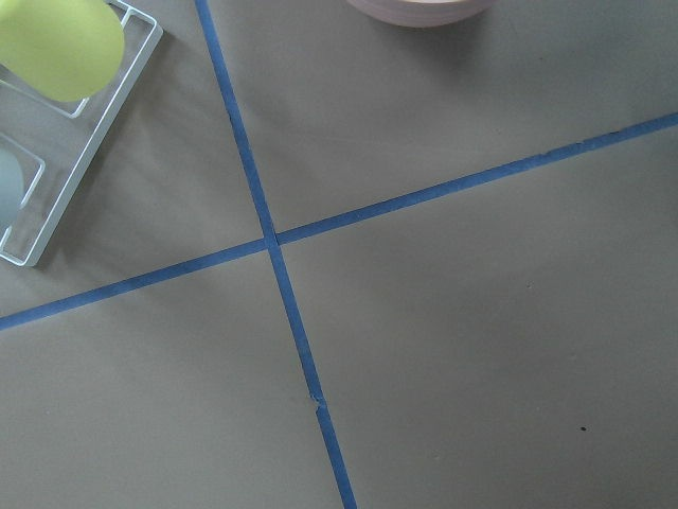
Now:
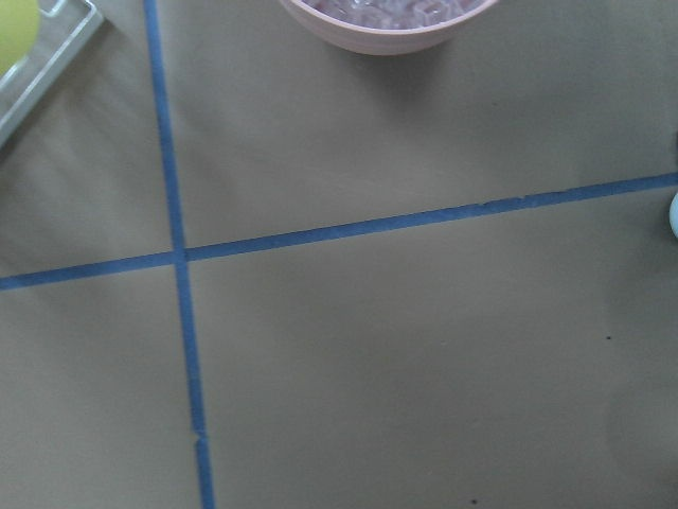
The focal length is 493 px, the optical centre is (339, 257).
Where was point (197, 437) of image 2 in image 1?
[317, 404]
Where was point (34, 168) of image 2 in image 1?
[123, 179]
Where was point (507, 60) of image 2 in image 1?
[548, 14]
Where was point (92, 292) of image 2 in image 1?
[196, 286]
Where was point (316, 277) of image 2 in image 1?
[399, 243]
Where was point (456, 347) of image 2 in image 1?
[539, 289]
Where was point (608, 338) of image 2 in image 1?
out of view
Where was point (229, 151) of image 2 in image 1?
[301, 137]
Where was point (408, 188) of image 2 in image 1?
[473, 147]
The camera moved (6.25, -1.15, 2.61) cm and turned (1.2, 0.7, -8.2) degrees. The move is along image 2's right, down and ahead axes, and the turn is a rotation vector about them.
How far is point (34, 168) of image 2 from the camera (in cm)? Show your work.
Same point in image 1: (123, 179)
Lens distortion: small
With the camera's turn undone = (123, 179) rotated by (-1.2, -0.7, 8.2) degrees = (129, 159)
Disparity in x = 129 - 34 = 95 px
Pixels from centre = 129 - 339 = -210 px
Depth = (focal length * move right - pixels from centre * move ahead) / disparity = (493 * 6.25 - (-210) * 2.61) / 95 = (3081.25 - (-548.1)) / 95 = 3629.35 / 95 = 38.2 cm
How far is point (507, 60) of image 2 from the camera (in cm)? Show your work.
Same point in image 1: (548, 14)
Lens distortion: small
With the camera's turn undone = (548, 14) rotated by (-1.2, -0.7, 8.2) degrees = (570, 59)
Disparity in x = 570 - 507 = 63 px
Pixels from centre = 570 - 339 = 231 px
Depth = (focal length * move right - pixels from centre * move ahead) / disparity = (493 * 6.25 - 231 * 2.61) / 63 = (3081.25 - 602.91) / 63 = 2478.34 / 63 = 39.3 cm
